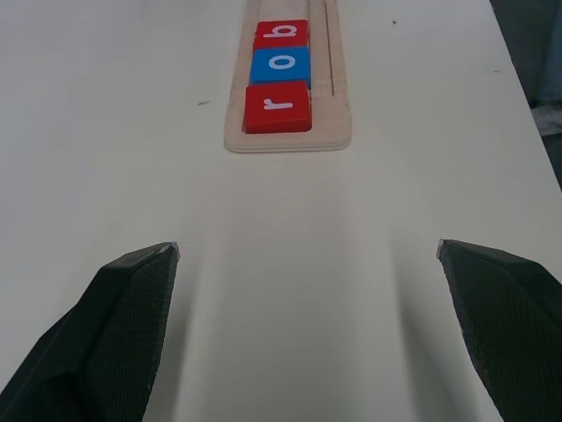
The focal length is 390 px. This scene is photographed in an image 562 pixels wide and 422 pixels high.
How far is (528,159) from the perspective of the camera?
0.551ft

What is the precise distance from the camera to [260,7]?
0.837ft

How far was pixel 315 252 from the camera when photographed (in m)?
0.148

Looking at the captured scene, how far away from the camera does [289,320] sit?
13.2cm

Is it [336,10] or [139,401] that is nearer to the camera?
[139,401]

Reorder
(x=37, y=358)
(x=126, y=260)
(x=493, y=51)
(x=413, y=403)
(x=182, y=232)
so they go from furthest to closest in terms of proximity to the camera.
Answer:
(x=493, y=51)
(x=182, y=232)
(x=413, y=403)
(x=126, y=260)
(x=37, y=358)

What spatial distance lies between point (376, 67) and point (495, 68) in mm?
64

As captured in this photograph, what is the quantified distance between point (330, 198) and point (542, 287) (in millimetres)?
99

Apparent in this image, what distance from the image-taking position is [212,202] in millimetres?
165

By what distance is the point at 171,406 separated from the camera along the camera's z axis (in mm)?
119

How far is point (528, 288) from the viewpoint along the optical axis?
0.232 ft

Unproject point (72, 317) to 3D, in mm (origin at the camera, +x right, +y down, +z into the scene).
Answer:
(-36, 19, 65)

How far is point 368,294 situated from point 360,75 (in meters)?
0.127

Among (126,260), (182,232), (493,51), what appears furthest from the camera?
(493,51)

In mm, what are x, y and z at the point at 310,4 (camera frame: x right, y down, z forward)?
(19, -135, 251)

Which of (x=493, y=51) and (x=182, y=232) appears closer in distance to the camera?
(x=182, y=232)

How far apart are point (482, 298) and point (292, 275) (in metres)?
0.071

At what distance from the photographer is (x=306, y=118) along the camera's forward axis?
17.0 centimetres

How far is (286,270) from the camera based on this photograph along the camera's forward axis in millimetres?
144

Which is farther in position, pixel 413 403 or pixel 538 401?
pixel 413 403

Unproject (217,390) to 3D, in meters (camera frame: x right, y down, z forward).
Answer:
(-0.021, 0.058, 0.121)

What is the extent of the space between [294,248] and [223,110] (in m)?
0.090

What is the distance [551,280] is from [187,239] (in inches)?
4.75
